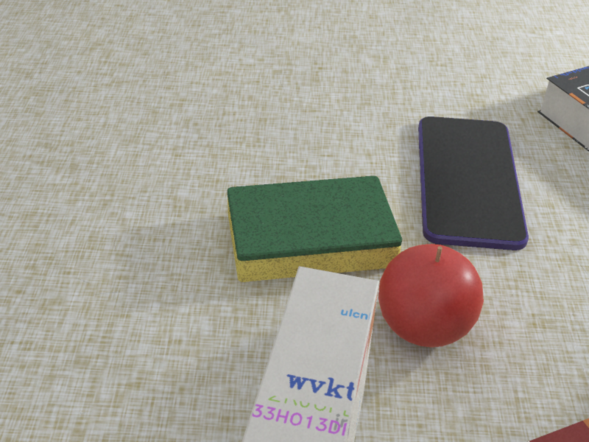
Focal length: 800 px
1. what depth is the sponge near (311, 227) at
That's 0.521 m.
2. What's the distance from my viewpoint to the phone near (470, 185)?
The phone near (470, 185) sits about 0.587 m away.
3. Is the spot at (506, 40) further away from the camera than the spot at (149, 245)?
Yes
4. The spot at (309, 337) or the spot at (270, 318): which one is nearer the camera?
Should be the spot at (309, 337).
5. how much behind the spot at (361, 404) is the spot at (277, 191)
Around 0.100 m, I think.
6. I want to know how far the spot at (506, 217) is from the camera.
Somewhere near 0.561 m.
